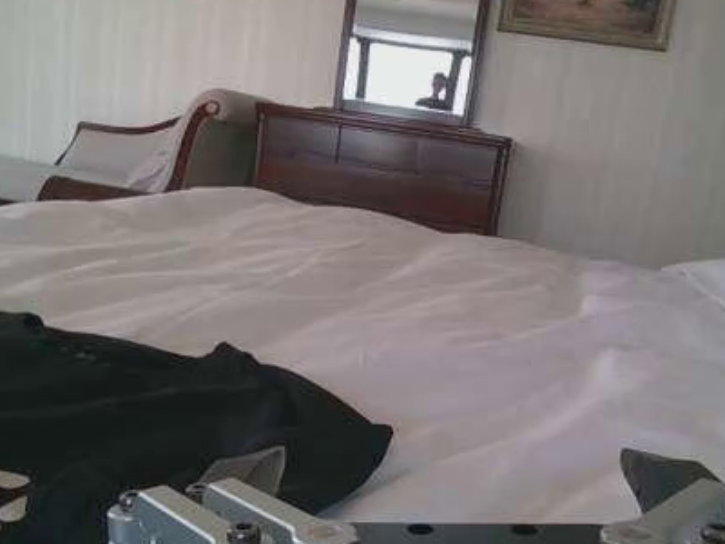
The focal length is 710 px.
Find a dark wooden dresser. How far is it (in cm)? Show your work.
Pixel: (432, 174)
Endpoints: (257, 149), (503, 186)
Size in pixels = sqrt((503 - 257)^2 + (186 - 149)^2) = 249 px
Real size: about 113.2 cm
Depth = focal length * real size / size in pixels = 710 * 113.2 / 249 = 322.8 cm
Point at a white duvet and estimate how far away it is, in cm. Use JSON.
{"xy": [515, 361], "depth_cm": 69.1}
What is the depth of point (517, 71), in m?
3.477
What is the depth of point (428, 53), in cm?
349.7
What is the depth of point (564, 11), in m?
3.381
